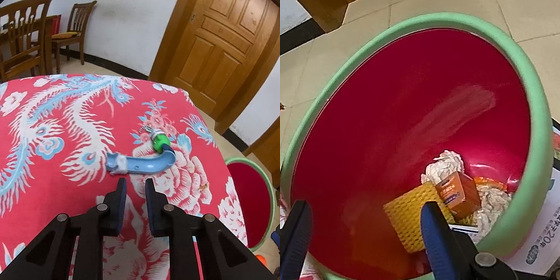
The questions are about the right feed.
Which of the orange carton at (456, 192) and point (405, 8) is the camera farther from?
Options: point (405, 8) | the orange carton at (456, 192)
point (405, 8)
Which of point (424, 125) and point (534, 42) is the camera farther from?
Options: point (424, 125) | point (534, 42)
point (534, 42)
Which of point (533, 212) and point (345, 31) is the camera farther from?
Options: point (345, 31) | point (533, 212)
point (345, 31)
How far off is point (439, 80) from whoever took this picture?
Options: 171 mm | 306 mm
306 mm
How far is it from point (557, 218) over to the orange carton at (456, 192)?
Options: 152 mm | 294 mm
152 mm
